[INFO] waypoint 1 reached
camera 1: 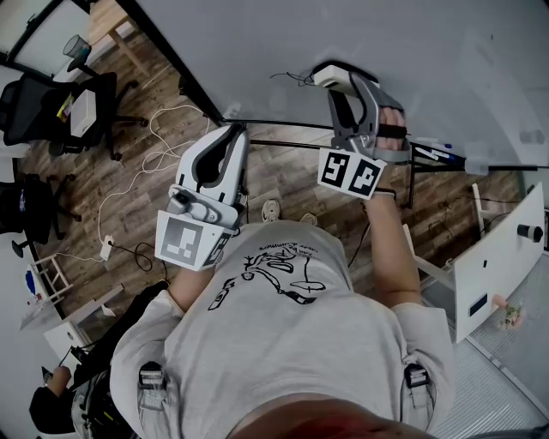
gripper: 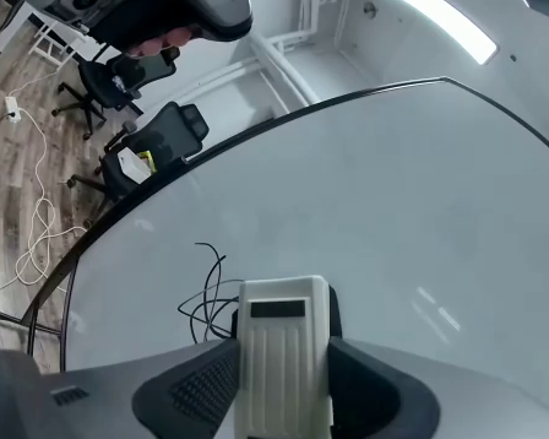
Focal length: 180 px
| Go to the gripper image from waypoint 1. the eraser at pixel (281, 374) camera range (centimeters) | 7 |
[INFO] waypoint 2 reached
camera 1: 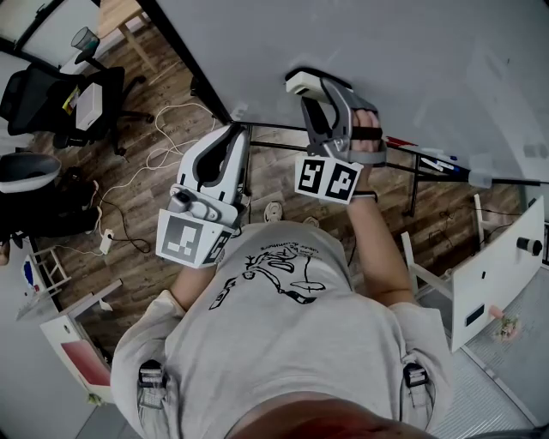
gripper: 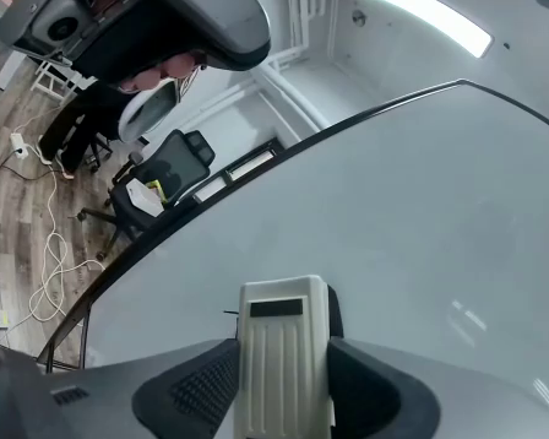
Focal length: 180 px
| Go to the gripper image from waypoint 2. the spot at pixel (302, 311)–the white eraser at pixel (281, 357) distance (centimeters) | 3 |
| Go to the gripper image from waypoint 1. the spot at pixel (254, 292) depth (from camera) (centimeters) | 10 |
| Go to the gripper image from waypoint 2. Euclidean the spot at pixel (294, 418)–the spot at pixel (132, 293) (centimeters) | 27 |
